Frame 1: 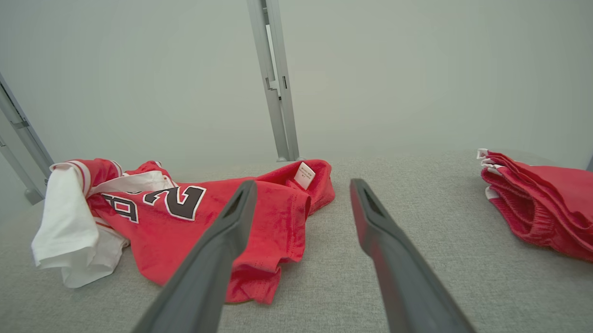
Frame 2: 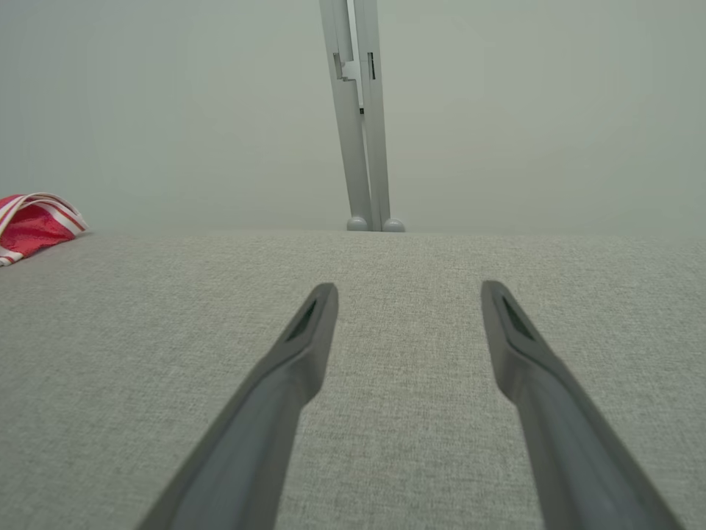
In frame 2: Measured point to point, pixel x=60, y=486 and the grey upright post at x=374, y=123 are 540 millimeters apart.
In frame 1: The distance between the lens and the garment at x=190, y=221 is 284 millimeters.
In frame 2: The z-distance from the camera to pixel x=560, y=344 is 192 millimeters.
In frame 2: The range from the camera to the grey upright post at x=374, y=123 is 569 millimeters.
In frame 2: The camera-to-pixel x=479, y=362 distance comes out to 189 millimeters.
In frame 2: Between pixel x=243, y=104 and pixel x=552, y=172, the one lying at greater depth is pixel x=243, y=104.
